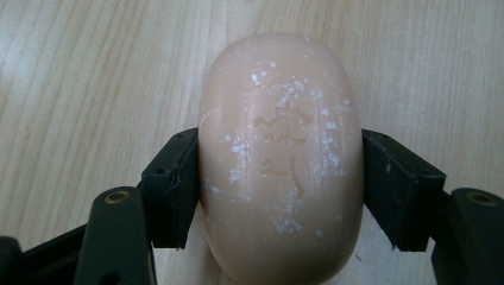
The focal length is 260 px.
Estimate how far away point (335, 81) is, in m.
0.075
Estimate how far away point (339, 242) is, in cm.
7.0
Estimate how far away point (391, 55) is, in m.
0.113
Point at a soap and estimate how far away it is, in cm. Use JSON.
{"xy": [281, 158], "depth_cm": 6.8}
